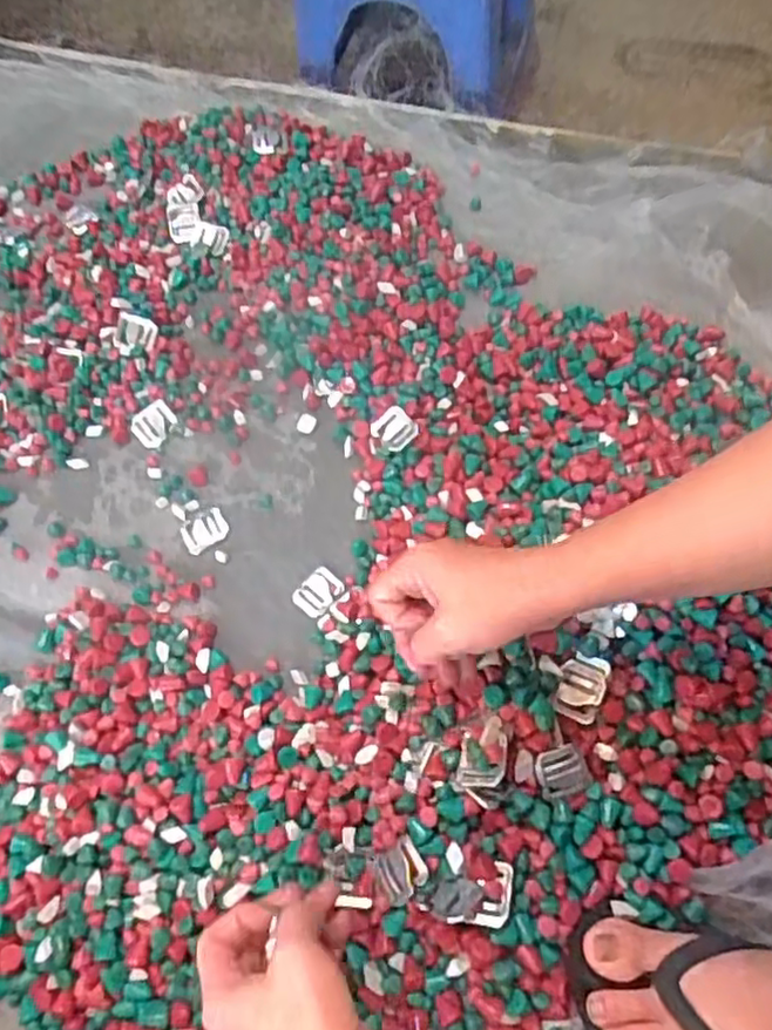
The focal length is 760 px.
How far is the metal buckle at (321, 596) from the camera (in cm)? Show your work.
Edge pixels: (335, 575), (302, 611)
Physical size ≈ 3.8 cm
Size in pixels = √((335 - 302)² + (611 - 575)²) = 49 px
Distance = focal length × physical size / size in pixels = 760 × 3.8 / 49 = 58.9 cm
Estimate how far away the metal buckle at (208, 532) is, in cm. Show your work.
Edge pixels: (183, 541), (225, 519)
Physical size ≈ 3.8 cm
Size in pixels = √((225 - 183)² + (541 - 519)²) = 47 px
Distance = focal length × physical size / size in pixels = 760 × 3.8 / 47 = 61.4 cm
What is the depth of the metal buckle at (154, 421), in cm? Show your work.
Edge pixels: (137, 440), (171, 410)
Physical size ≈ 3.8 cm
Size in pixels = √((171 - 137)² + (440 - 410)²) = 45 px
Distance = focal length × physical size / size in pixels = 760 × 3.8 / 45 = 64.2 cm
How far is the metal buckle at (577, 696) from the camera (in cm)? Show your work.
Edge pixels: (590, 662), (568, 718)
Physical size ≈ 3.9 cm
Size in pixels = √((590 - 568)² + (718 - 662)²) = 60 px
Distance = focal length × physical size / size in pixels = 760 × 3.9 / 60 = 49.4 cm
